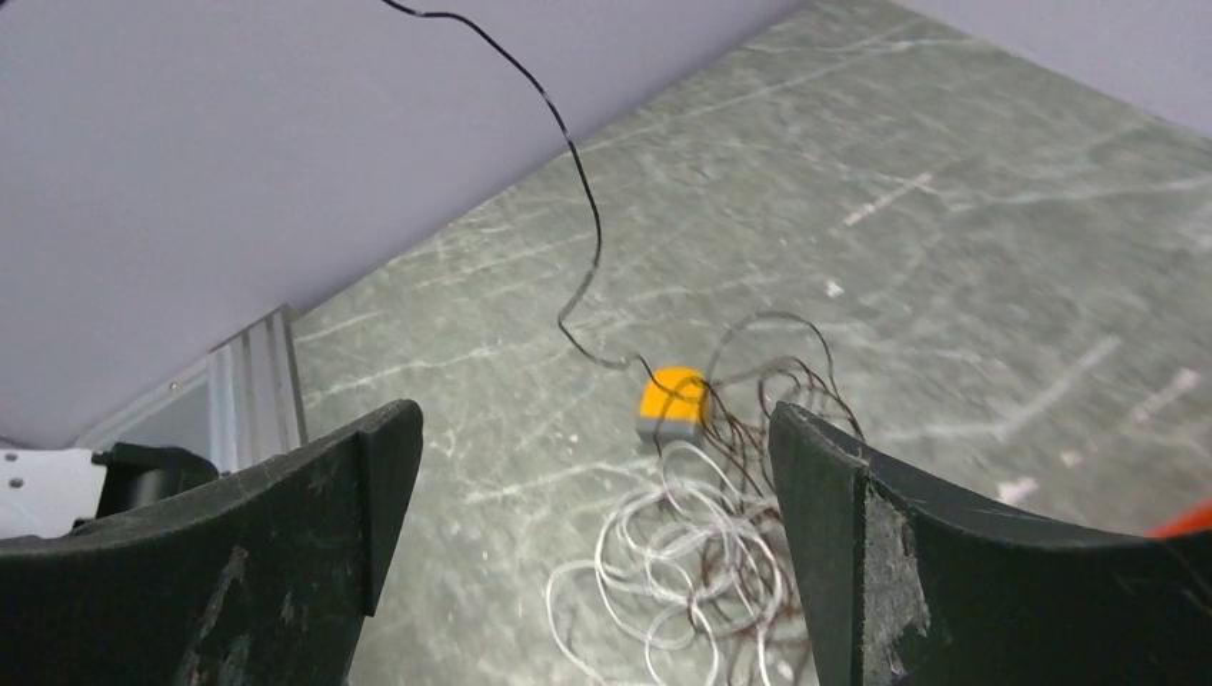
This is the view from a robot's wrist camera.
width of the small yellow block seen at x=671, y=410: 1.8 inches
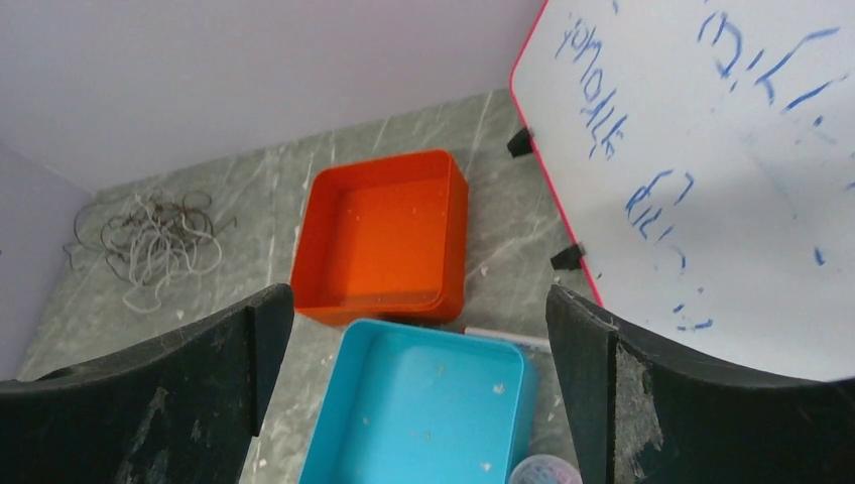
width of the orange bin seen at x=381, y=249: 7.7 inches
